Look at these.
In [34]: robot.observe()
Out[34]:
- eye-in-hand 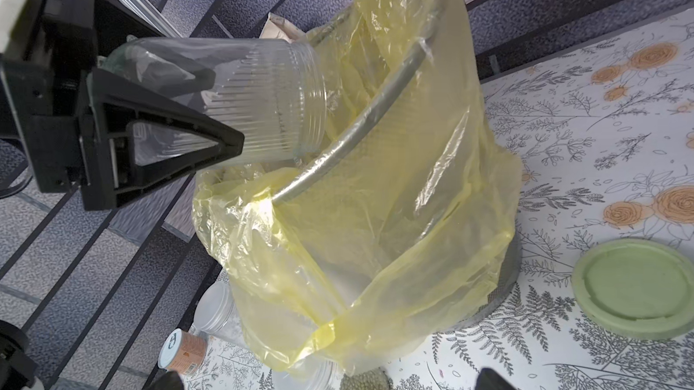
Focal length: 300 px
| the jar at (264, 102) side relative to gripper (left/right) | left |
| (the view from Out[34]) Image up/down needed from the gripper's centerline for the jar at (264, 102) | up |
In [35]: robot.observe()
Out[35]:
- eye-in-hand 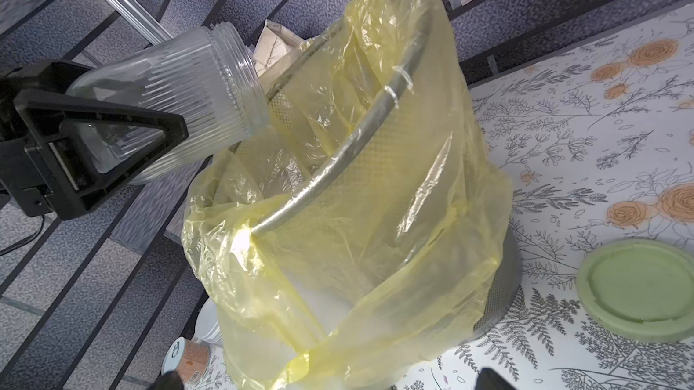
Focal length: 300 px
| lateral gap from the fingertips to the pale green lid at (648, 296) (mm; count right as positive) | +261 |
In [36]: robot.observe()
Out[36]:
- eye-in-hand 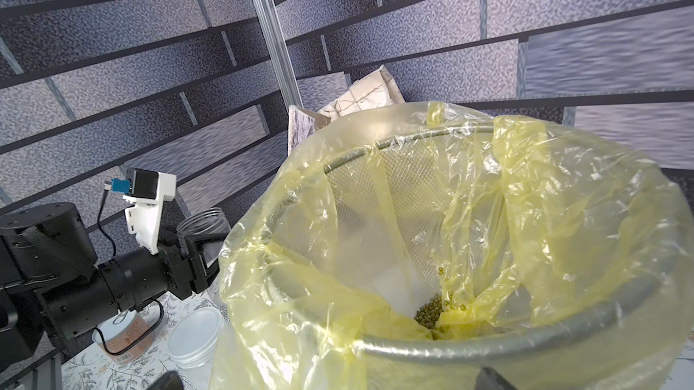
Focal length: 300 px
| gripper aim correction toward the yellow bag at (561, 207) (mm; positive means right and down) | [+167, +0] |
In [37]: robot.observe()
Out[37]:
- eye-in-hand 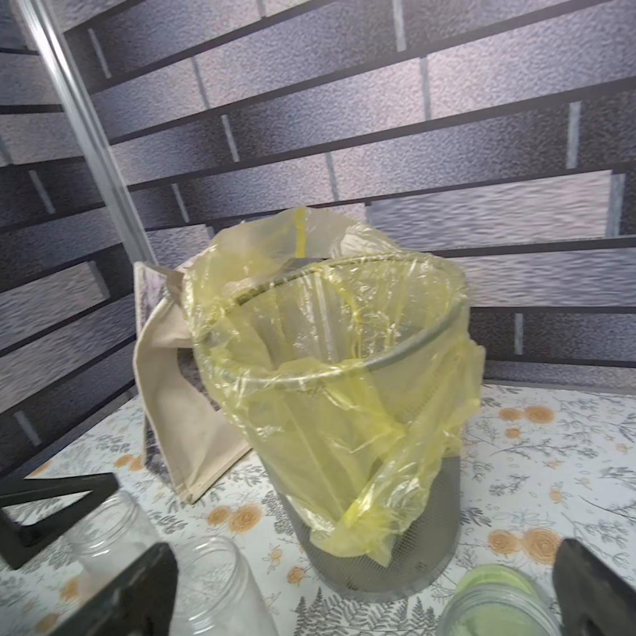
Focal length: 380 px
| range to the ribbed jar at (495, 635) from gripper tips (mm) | 209 |
